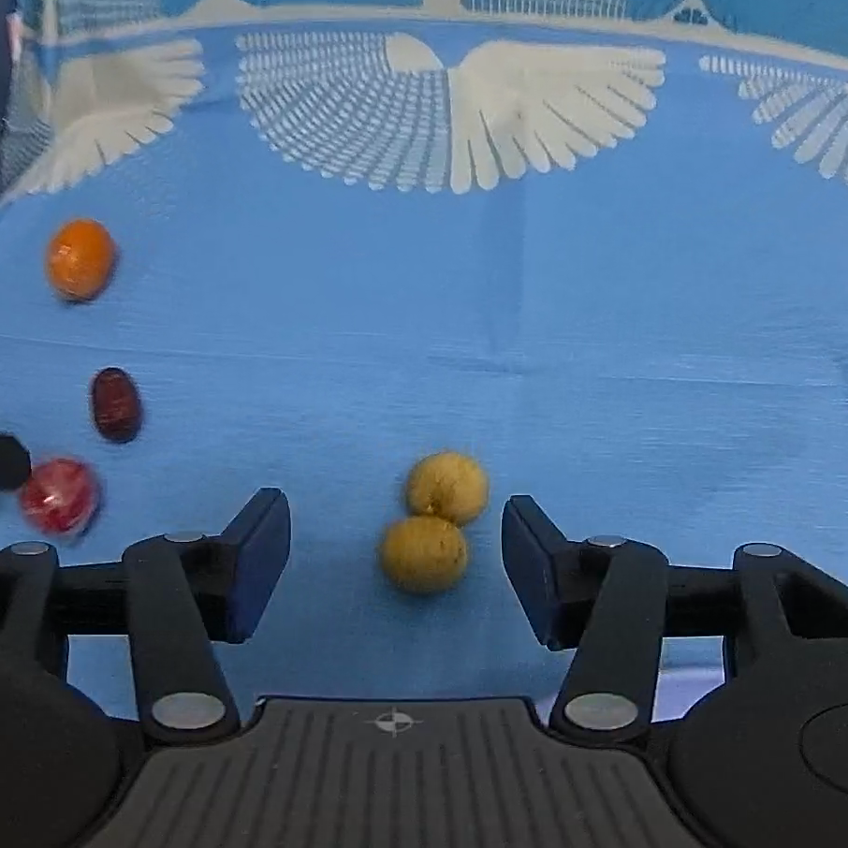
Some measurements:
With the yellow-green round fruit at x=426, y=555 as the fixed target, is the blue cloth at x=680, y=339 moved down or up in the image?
down
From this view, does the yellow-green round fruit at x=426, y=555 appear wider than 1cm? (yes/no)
yes
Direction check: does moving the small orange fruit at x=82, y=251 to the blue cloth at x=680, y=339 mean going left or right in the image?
right
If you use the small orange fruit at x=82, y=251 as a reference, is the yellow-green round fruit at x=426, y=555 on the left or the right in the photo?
right
